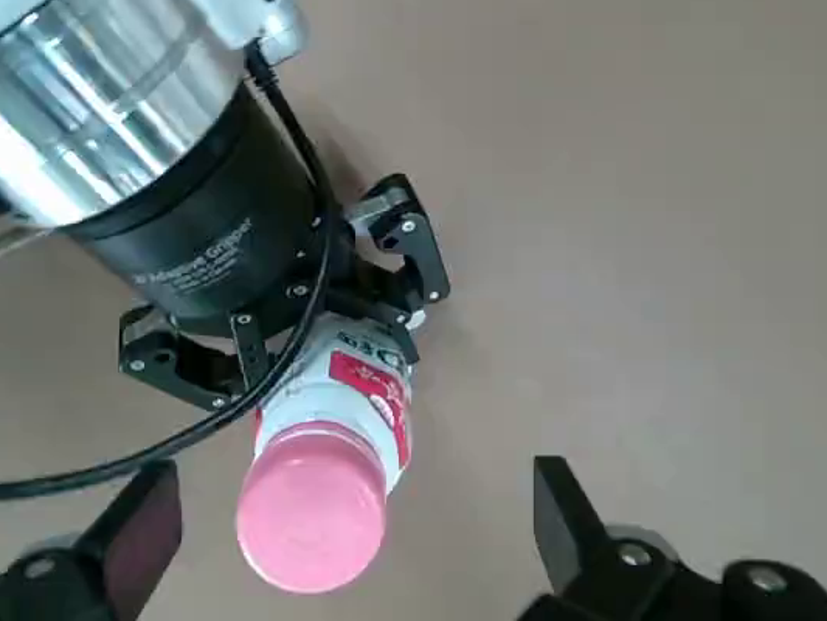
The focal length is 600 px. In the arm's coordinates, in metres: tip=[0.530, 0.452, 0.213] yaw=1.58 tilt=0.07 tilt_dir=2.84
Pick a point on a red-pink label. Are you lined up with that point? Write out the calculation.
Red-pink label: pixel (380, 387)
Where the gripper would land: (366, 411)
Offset right in the picture ~ 0.005 m
Offset up in the picture ~ 0.002 m
Picture right, in the arm's axes = (cos(yaw), sin(yaw)) = (cos(1.58), sin(1.58)) = (-0.009, 1.000)
Picture up, in the arm's axes = (-sin(yaw), cos(yaw)) = (-1.000, -0.009)
Move = offset right * picture right + offset up * picture up = 0.005 * (-0.009, 1.000) + 0.002 * (-1.000, -0.009) = (-0.002, 0.005) m
Goal = tip + move = (0.530, 0.452) + (-0.002, 0.005) = (0.528, 0.457) m
Length of the move = sqrt((-0.002)**2 + 0.005**2) = 0.005 m
Lined up (within 0.02 m)? 0.005 < 0.02, so yes
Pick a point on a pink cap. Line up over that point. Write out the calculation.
Pink cap: pixel (311, 505)
Where the gripper would land: (366, 411)
Offset right in the picture ~ -0.014 m
Offset up in the picture ~ -0.015 m
Picture right, in the arm's axes = (cos(yaw), sin(yaw)) = (cos(1.58), sin(1.58)) = (-0.009, 1.000)
Picture up, in the arm's axes = (-sin(yaw), cos(yaw)) = (-1.000, -0.009)
Move = offset right * picture right + offset up * picture up = -0.014 * (-0.009, 1.000) + (-0.015) * (-1.000, -0.009) = (0.015, -0.014) m
Goal = tip + move = (0.530, 0.452) + (0.015, -0.014) = (0.545, 0.438) m
Length of the move = sqrt(0.015**2 + (-0.014)**2) = 0.021 m
Lined up already (within 0.02 m)? 0.021 >= 0.02, so no
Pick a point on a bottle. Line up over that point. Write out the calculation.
Bottle: pixel (332, 441)
Where the gripper would land: (366, 411)
Offset right in the picture ~ -0.009 m
Offset up in the picture ~ -0.001 m
Picture right, in the arm's axes = (cos(yaw), sin(yaw)) = (cos(1.58), sin(1.58)) = (-0.009, 1.000)
Picture up, in the arm's axes = (-sin(yaw), cos(yaw)) = (-1.000, -0.009)
Move = offset right * picture right + offset up * picture up = -0.009 * (-0.009, 1.000) + (-0.001) * (-1.000, -0.009) = (0.001, -0.009) m
Goal = tip + move = (0.530, 0.452) + (0.001, -0.009) = (0.531, 0.443) m
Length of the move = sqrt(0.001**2 + (-0.009)**2) = 0.009 m
Lined up already (within 0.02 m)? 0.009 < 0.02, so yes
